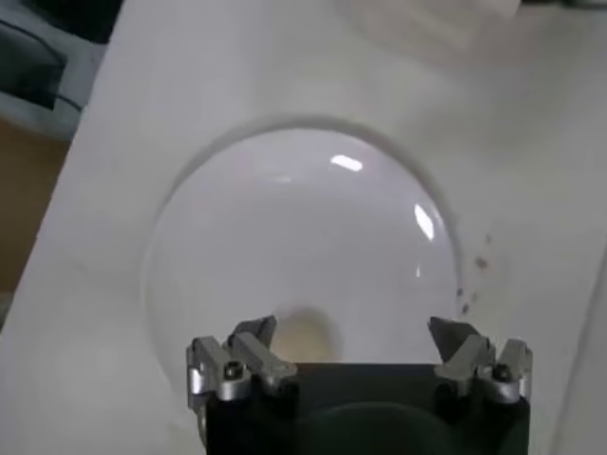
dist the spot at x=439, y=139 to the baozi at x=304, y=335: 258 mm
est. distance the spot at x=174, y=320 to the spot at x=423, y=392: 314 mm
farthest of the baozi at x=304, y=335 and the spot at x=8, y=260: the spot at x=8, y=260
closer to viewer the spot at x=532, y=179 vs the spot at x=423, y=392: the spot at x=423, y=392
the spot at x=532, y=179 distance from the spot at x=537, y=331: 176 mm
